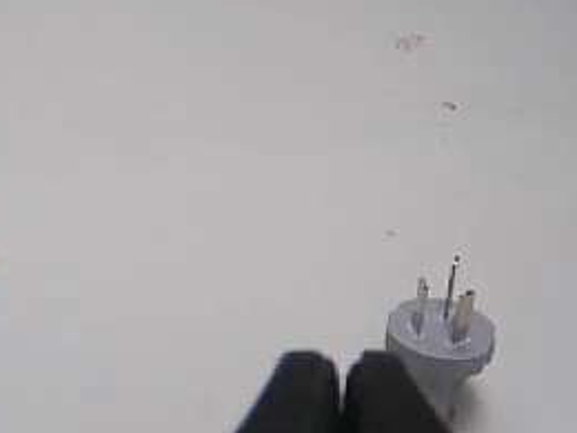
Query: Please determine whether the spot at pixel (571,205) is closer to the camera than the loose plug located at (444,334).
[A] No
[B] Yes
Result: A
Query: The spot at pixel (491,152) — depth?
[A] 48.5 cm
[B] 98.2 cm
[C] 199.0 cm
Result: A
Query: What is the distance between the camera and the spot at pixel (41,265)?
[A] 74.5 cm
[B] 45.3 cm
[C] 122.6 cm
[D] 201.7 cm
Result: B
